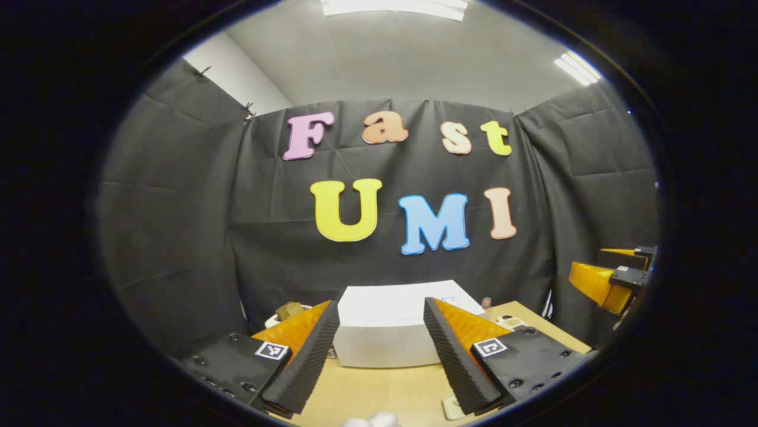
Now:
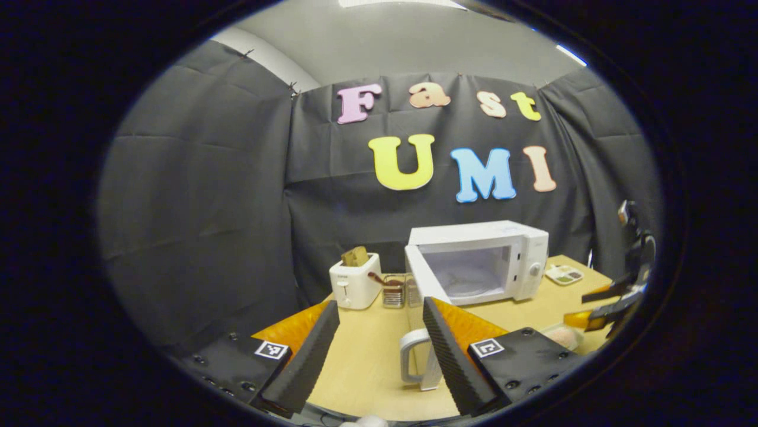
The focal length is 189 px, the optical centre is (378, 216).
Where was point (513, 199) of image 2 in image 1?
[465, 248]
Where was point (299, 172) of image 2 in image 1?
[242, 213]
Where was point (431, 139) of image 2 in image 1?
[378, 184]
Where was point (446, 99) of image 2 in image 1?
[404, 134]
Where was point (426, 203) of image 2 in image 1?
[369, 254]
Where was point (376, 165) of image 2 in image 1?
[317, 214]
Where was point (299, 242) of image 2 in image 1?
[244, 284]
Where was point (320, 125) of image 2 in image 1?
[265, 160]
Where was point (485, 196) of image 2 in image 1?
[434, 247]
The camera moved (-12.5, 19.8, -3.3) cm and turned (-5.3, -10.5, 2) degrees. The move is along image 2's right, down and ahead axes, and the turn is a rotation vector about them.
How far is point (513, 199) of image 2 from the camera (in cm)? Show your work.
Same point in image 1: (465, 248)
Lens distortion: too large to triangulate
Estimated depth ~ 85.1 cm
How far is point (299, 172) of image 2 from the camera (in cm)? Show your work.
Same point in image 1: (242, 213)
Lens distortion: too large to triangulate
Estimated depth ~ 93.9 cm
